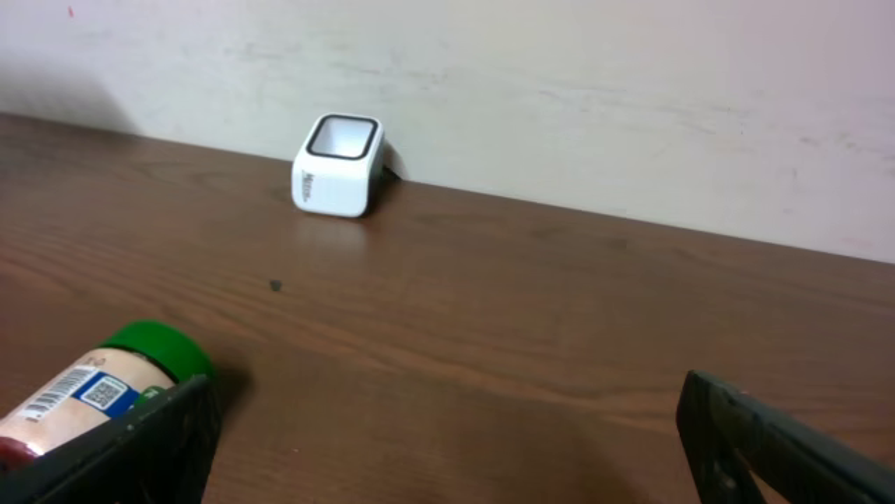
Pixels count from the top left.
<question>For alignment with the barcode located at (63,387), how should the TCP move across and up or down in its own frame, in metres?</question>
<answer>left by 0.18 metres; down by 0.07 metres</answer>
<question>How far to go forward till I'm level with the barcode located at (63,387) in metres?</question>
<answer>0.09 metres</answer>
